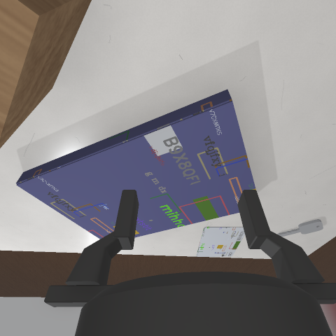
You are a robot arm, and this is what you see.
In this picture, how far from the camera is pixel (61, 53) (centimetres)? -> Close to 10.0 cm.
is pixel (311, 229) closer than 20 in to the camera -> yes
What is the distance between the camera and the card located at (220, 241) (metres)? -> The card located at (220, 241) sits about 0.273 m away.
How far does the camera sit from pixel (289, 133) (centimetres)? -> Roughly 15.0 cm.
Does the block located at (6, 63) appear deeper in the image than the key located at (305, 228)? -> no
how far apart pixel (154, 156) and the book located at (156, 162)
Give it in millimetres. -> Just about 7 mm.
